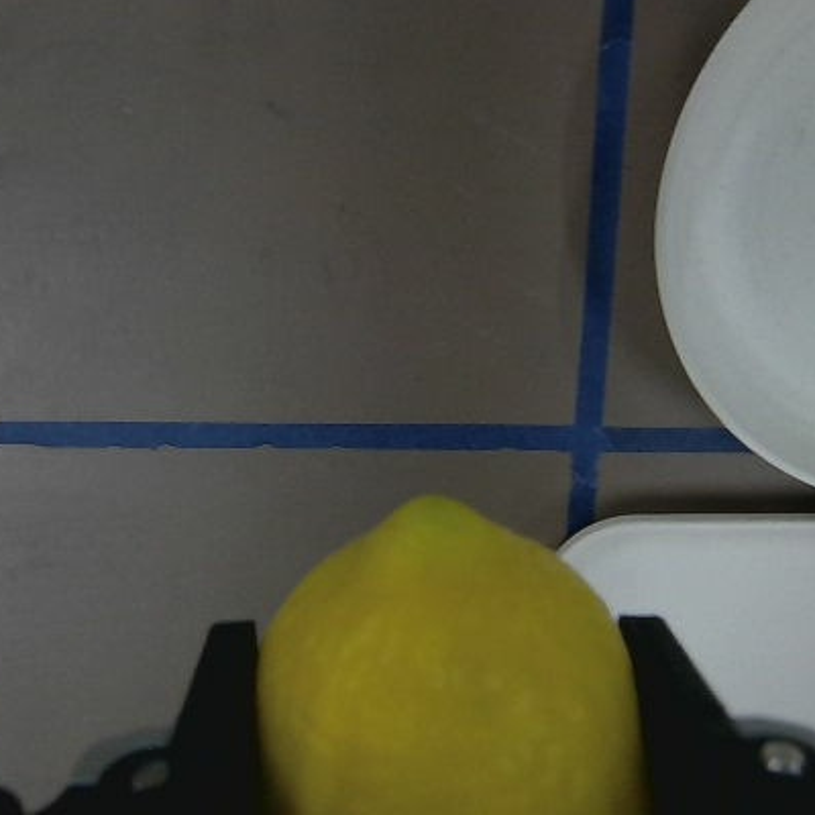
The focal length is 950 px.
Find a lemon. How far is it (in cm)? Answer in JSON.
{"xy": [445, 673], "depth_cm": 12.3}
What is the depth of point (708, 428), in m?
0.337
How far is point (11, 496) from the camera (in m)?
0.344
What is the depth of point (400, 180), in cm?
31.0
